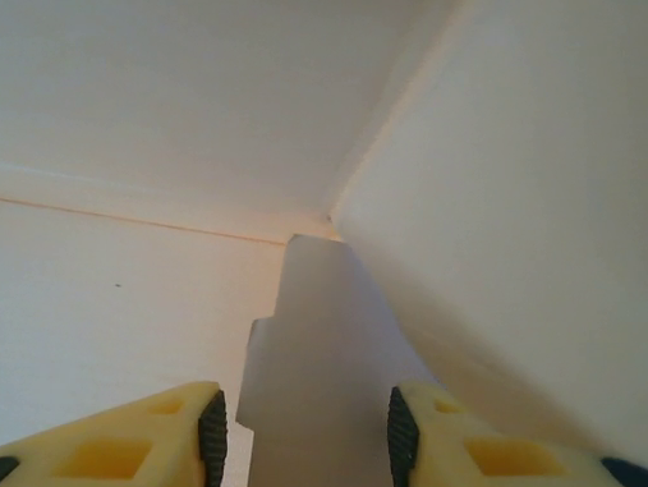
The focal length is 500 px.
1. Depth order question: does pixel (92,483) come after pixel (422,398) going away from the camera? Yes or no?
no
2. Depth estimate for pixel (518,465), please.
roughly 7.3cm
3. How distant is pixel (30,446) from pixel (518,465)?
roughly 6.7cm
4. I'd like the distance from the camera to pixel (30,446).
roughly 6.6cm
5. Need depth of pixel (187,436) from the camera.
roughly 7.1cm
6. What's the range from the camera to pixel (175,422)?
roughly 7.4cm
7. Can you tell how far pixel (414,413) is from the camera?
roughly 7.9cm
8. How far does pixel (422,398) sit from pixel (175,422)?
roughly 3.9cm
